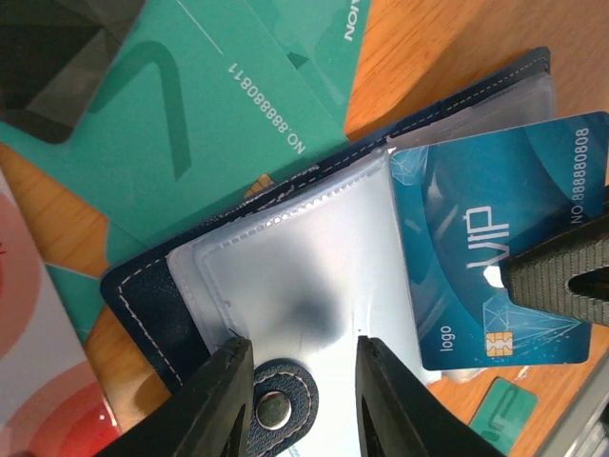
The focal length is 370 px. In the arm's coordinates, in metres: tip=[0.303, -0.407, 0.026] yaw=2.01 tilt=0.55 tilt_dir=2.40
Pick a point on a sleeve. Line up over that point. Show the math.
Sleeve: at (304, 276)
Spot straight below the gripper: (295, 348)
Offset right in the picture ≈ 0.004 m
Offset up in the picture ≈ 0.019 m
Picture right, in the arm's axes = (cos(yaw), sin(yaw)) = (cos(2.01), sin(2.01)) = (-0.425, 0.905)
Picture up, in the arm's axes = (-sin(yaw), cos(yaw)) = (-0.905, -0.425)
Move = offset right × picture right + offset up × picture up = 0.004 × (-0.425, 0.905) + 0.019 × (-0.905, -0.425) = (-0.019, -0.004) m
Goal = tip + move = (0.303, -0.407) + (-0.019, -0.004) = (0.284, -0.411) m
Length of the move = √((-0.019)² + (-0.004)²) = 0.019 m
Already lined up (within 0.02 m)? 0.019 < 0.02, so yes
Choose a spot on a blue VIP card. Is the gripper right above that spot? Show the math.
Blue VIP card: at (495, 267)
Spot straight below the gripper: (295, 348)
Offset right in the picture ≈ 0.061 m
Offset up in the picture ≈ 0.017 m
Picture right, in the arm's axes = (cos(yaw), sin(yaw)) = (cos(2.01), sin(2.01)) = (-0.425, 0.905)
Picture up, in the arm's axes = (-sin(yaw), cos(yaw)) = (-0.905, -0.425)
Move = offset right × picture right + offset up × picture up = 0.061 × (-0.425, 0.905) + 0.017 × (-0.905, -0.425) = (-0.041, 0.048) m
Goal = tip + move = (0.303, -0.407) + (-0.041, 0.048) = (0.262, -0.359) m
Length of the move = √((-0.041)² + 0.048²) = 0.063 m
Lined up (within 0.02 m)? 0.063 ≥ 0.02, so no
